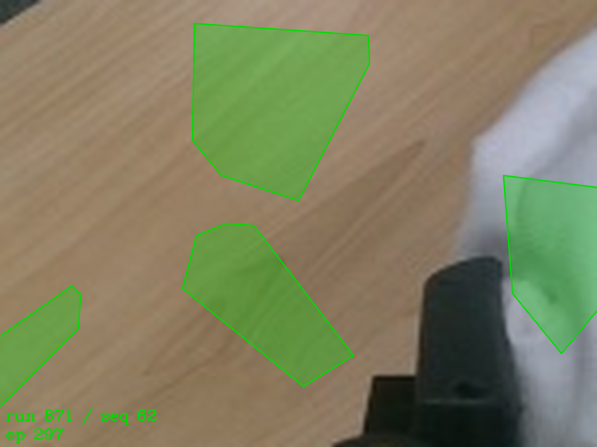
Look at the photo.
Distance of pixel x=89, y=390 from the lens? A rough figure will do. Approximately 302mm.
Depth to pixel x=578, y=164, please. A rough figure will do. Approximately 89mm.
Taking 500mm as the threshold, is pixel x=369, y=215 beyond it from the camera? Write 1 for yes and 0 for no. 0
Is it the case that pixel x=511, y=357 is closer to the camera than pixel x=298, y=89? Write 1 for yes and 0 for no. 1
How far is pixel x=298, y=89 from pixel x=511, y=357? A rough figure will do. Approximately 284mm.
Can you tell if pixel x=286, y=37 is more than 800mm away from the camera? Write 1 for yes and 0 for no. 0
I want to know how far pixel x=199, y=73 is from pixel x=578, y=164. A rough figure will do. Approximately 300mm.
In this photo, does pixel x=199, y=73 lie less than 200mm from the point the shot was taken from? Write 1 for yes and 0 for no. 0
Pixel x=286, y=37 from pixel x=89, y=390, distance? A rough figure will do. Approximately 168mm.
